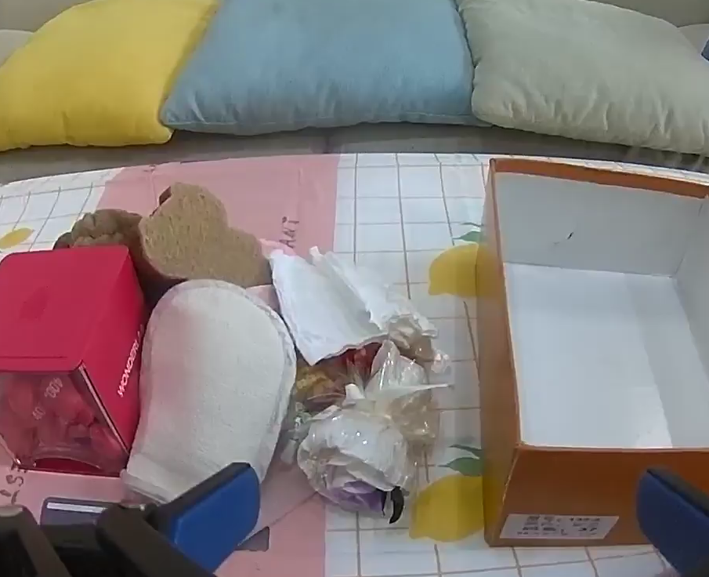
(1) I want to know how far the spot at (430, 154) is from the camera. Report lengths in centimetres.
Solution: 73.0
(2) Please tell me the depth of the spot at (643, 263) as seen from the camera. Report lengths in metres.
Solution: 0.532
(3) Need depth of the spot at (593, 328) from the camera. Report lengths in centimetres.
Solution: 49.2
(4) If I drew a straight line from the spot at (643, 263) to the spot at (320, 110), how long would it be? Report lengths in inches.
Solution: 17.6
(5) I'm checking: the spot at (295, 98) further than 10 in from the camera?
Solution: yes
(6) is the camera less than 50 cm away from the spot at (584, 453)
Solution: yes
